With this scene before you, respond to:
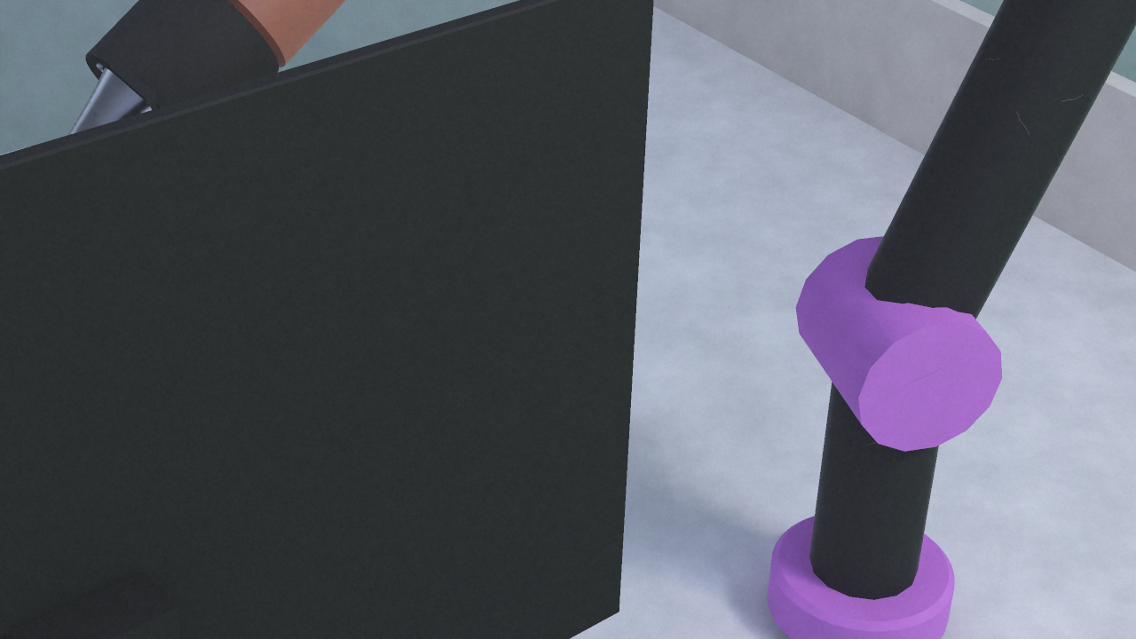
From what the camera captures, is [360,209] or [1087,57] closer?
[360,209]

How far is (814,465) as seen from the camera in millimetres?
1225

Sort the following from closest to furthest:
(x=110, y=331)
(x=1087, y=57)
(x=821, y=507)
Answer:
(x=110, y=331)
(x=1087, y=57)
(x=821, y=507)

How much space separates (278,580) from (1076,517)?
2.033ft

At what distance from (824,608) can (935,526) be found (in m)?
0.150

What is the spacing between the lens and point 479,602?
2.760 ft

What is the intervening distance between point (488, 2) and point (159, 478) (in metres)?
2.323

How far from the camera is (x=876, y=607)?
105.9 cm

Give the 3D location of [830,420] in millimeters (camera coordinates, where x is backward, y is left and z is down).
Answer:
(-1031, -145, 56)

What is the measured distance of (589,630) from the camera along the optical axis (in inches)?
42.81

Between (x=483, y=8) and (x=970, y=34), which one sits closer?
(x=970, y=34)

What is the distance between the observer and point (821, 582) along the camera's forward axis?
107.5cm

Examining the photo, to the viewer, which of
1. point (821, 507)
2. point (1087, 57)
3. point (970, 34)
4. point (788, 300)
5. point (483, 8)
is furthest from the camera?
point (483, 8)

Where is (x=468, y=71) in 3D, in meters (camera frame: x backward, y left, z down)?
(-0.694, 0.037, -0.092)

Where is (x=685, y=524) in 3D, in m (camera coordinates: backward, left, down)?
(-1.171, -0.074, 0.128)

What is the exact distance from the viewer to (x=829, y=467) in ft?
3.407

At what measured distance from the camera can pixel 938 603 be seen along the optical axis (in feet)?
3.493

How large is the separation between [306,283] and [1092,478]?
0.699 m

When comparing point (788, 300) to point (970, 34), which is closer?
point (788, 300)

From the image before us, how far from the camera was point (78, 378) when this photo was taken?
2.104ft

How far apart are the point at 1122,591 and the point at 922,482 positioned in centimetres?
18.7

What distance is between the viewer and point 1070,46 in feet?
2.939

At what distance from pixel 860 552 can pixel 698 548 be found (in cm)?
13.4
